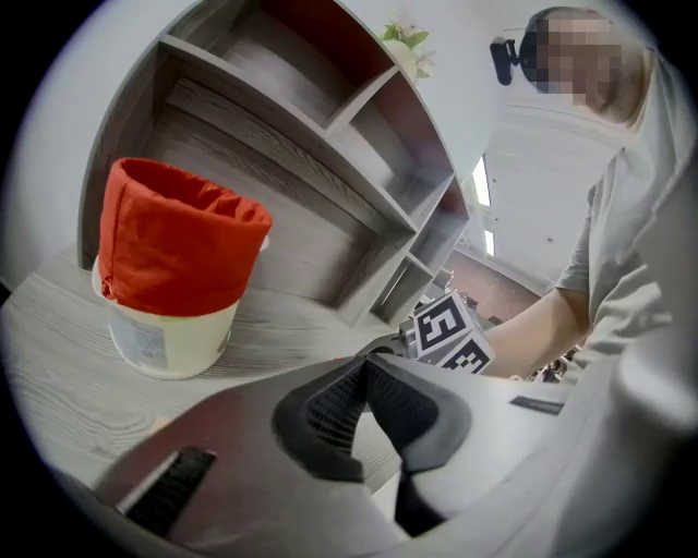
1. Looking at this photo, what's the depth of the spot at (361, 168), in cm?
About 25.3 cm.
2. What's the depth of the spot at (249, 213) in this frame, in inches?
About 7.6 in.
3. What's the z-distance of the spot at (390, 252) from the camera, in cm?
About 45.9 cm.
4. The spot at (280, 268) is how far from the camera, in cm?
About 40.0 cm.
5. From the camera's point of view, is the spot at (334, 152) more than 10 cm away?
Yep.
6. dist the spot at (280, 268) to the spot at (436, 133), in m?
About 0.505 m.
